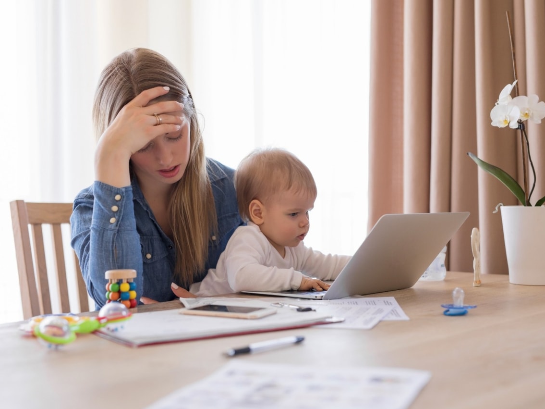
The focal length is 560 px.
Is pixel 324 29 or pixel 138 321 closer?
pixel 138 321

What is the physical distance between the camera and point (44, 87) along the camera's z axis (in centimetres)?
244

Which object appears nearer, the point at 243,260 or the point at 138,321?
the point at 138,321

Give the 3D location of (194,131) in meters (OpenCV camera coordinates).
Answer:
(-0.20, -0.18, 1.42)

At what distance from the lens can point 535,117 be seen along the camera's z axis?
1.29m

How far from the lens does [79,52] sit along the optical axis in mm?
2511

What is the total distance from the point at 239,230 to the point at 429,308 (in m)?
0.52

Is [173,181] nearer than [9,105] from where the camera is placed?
Yes

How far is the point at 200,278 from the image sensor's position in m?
1.43

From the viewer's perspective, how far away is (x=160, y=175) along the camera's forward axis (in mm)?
1300

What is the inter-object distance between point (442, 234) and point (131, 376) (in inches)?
32.9

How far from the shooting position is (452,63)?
2.04 metres

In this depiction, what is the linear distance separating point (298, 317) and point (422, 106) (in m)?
1.48

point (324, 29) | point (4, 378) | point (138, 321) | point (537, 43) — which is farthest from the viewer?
point (324, 29)

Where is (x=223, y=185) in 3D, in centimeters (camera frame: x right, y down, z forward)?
(-14, -5, 154)

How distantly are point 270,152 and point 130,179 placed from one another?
36 cm

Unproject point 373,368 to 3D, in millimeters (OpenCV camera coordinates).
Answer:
(100, 161, 552)

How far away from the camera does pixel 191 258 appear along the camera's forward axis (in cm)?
139

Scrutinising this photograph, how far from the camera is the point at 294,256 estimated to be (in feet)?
4.80

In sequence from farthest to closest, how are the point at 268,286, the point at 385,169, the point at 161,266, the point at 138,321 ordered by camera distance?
1. the point at 385,169
2. the point at 161,266
3. the point at 268,286
4. the point at 138,321

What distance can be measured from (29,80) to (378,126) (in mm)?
1497

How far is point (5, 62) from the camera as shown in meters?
2.37

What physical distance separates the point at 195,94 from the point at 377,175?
1.19 metres
